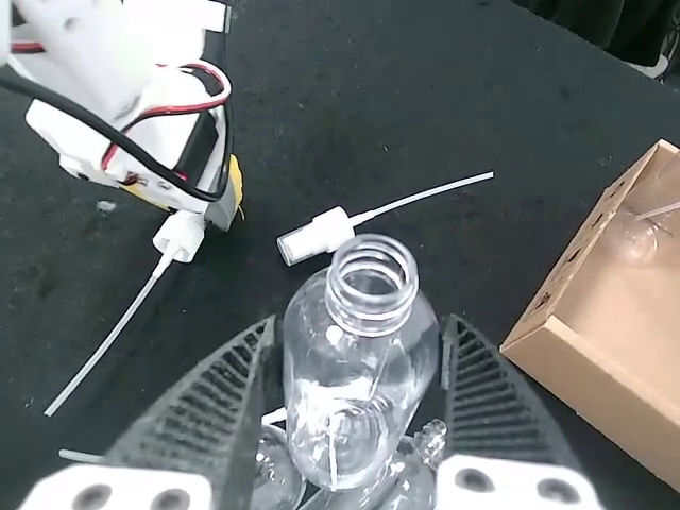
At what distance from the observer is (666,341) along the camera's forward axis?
0.28 metres

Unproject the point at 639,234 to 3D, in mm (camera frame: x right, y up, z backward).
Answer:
(194, 9, -309)

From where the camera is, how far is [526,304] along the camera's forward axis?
0.29 metres

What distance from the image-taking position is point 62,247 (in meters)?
0.26

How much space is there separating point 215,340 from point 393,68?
228 mm

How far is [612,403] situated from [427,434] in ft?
0.28

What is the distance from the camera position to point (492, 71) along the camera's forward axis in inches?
14.05

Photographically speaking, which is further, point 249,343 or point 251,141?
point 251,141

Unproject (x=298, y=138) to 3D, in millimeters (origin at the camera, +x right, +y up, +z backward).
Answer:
(-23, 71, -312)

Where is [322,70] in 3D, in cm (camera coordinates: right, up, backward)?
(-0.8, 12.5, -34.0)

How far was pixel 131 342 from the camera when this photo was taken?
0.24m

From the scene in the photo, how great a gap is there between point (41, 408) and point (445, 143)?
0.28 m

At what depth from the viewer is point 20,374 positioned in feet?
0.77

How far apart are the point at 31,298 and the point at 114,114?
13.1cm

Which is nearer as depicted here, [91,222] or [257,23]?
[91,222]

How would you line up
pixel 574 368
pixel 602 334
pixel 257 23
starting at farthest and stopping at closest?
pixel 257 23, pixel 602 334, pixel 574 368

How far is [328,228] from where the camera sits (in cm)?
26.8

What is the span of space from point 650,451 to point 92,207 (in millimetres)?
314

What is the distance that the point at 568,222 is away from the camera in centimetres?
31.1

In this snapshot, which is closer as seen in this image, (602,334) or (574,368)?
(574,368)

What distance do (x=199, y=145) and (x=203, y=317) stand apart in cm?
9.8

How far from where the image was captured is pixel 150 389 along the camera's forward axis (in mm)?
239

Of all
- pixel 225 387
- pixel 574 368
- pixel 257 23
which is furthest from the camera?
pixel 257 23
